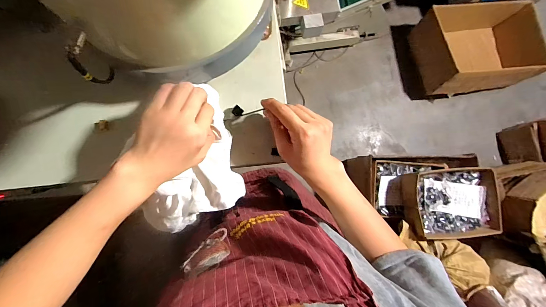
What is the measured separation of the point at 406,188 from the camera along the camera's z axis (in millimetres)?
1049

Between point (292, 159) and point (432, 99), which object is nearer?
point (292, 159)

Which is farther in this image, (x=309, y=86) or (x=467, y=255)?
(x=309, y=86)

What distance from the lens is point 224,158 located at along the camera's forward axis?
0.400 m

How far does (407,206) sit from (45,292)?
3.590 ft

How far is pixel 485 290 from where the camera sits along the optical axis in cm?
69.8

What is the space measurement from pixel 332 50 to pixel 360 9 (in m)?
0.269

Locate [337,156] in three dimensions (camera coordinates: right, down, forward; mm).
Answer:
(332, 13, 1349)

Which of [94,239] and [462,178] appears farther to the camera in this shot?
[462,178]

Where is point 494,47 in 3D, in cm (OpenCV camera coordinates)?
(122.7, -58.8, 144.6)

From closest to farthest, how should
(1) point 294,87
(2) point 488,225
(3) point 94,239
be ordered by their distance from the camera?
(3) point 94,239 < (2) point 488,225 < (1) point 294,87

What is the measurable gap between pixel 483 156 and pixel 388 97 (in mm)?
648

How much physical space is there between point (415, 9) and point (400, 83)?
39.1cm

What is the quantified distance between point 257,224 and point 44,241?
23.7cm

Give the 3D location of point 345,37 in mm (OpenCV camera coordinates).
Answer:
(382, -609, 1375)

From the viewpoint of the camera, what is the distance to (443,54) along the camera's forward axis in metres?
1.212

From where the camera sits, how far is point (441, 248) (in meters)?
1.052

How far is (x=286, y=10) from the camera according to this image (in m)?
1.116

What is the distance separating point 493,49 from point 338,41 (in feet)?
2.903

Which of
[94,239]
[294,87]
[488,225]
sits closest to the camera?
[94,239]

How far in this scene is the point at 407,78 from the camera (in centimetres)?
152.2

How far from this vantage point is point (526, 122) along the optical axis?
4.417 feet

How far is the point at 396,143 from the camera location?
139.6cm
